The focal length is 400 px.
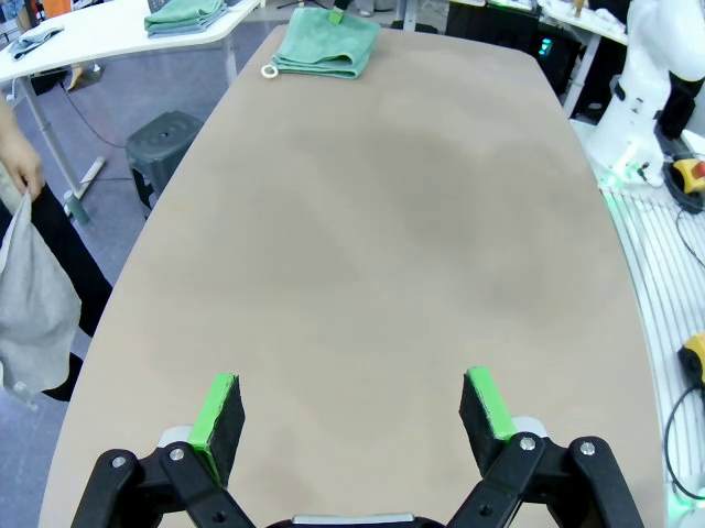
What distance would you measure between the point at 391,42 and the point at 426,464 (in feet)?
2.527

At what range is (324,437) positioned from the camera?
0.307 m

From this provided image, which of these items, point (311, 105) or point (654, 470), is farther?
point (311, 105)

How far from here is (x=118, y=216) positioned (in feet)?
5.153

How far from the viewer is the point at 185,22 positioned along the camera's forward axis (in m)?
0.760

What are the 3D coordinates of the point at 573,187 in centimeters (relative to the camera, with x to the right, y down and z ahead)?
(31.6, -11.9, 49.9)

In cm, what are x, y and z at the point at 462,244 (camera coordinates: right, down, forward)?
(12.2, -2.9, 42.8)

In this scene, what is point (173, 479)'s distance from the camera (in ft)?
0.257

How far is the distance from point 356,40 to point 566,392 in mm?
673

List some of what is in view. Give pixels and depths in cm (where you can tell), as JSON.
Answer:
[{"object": "mint green towel", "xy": [327, 44], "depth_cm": 66.4}, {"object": "pale towel", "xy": [28, 297]}, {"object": "dark box", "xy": [485, 26], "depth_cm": 153.0}]

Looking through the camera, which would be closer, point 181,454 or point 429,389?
point 181,454

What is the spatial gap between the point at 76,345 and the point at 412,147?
135.4 centimetres

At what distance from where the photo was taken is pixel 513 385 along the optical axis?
1.102ft

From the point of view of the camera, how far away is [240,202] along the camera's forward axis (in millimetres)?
450

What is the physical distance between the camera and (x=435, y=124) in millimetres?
556

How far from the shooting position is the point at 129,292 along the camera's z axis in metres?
0.377

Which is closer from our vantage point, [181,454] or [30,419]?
[181,454]

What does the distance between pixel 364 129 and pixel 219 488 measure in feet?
1.736
